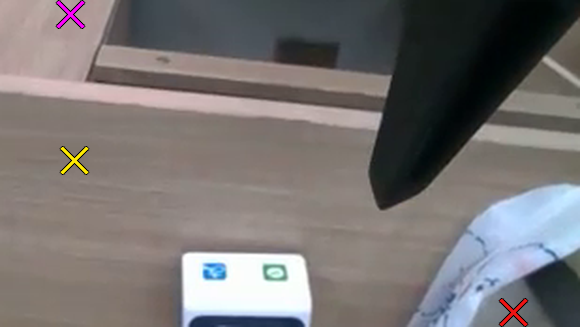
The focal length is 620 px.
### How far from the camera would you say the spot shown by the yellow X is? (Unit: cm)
Approximately 42.2 centimeters

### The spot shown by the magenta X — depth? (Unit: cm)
Approximately 60.6 centimeters

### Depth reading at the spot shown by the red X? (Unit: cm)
Approximately 54.8 centimeters

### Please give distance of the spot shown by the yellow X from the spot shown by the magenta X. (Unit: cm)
Approximately 25.0 centimeters

